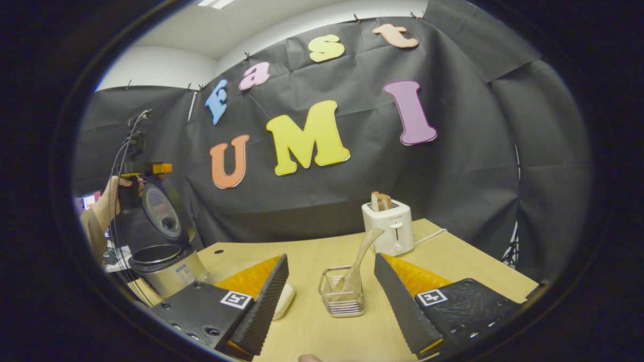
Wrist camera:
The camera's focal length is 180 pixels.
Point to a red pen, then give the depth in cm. This photo doesn't show any red pen.
